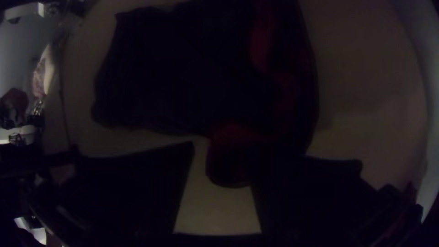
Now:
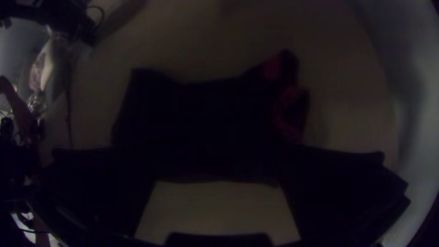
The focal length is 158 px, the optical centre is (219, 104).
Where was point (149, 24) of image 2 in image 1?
out of view
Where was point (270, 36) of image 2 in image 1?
out of view
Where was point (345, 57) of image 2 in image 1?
out of view
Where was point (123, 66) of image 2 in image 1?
[110, 18]
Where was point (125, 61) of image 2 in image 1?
[112, 14]
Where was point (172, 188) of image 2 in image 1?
[159, 134]
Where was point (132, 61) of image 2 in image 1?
[118, 11]
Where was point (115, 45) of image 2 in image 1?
[103, 7]
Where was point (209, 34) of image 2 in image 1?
out of view
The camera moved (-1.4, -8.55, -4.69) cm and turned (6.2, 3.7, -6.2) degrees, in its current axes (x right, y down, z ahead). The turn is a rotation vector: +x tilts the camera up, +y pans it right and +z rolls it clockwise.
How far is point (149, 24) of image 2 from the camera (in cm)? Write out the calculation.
Same point in image 1: out of view, so can't triangulate
Estimated depth ≈ 27.0 cm
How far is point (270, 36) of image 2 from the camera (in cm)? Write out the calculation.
Same point in image 1: out of view, so can't triangulate
Estimated depth ≈ 23.7 cm
